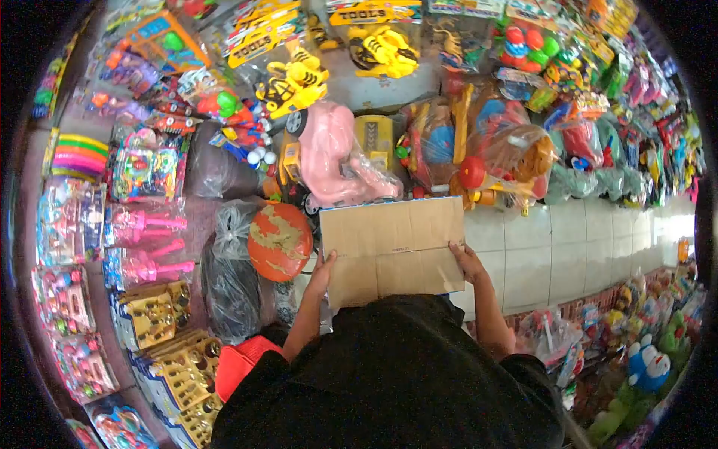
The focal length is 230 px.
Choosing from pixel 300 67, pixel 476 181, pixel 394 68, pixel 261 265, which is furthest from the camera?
pixel 261 265

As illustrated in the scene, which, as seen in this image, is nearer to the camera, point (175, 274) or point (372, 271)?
point (372, 271)

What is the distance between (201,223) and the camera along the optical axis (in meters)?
1.209

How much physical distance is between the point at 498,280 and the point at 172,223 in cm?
181.3

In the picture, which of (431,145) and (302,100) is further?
(431,145)

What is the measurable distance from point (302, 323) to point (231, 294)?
2.915 ft

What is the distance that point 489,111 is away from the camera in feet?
2.534

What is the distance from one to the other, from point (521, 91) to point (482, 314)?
0.879 metres

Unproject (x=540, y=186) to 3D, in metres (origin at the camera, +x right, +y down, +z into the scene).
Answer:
(0.743, -0.184, 0.730)

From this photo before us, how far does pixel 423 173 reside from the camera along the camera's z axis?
3.730 ft

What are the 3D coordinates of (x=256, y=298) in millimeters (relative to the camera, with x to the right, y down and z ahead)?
(-649, 415, 1269)

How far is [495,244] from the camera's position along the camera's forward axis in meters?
1.250

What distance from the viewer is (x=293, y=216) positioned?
943mm

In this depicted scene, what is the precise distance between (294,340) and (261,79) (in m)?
0.673

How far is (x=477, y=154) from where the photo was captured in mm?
792

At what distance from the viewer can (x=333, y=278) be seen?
59.0 cm

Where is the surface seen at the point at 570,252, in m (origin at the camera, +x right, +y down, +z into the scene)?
(1.451, 0.149, 1.098)

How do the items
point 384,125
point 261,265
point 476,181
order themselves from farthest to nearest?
1. point 384,125
2. point 261,265
3. point 476,181

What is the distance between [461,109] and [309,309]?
40.86 inches

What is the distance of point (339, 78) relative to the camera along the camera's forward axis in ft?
3.482

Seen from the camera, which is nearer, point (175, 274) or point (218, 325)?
point (175, 274)

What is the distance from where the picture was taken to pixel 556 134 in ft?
2.909

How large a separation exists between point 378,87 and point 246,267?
4.269ft
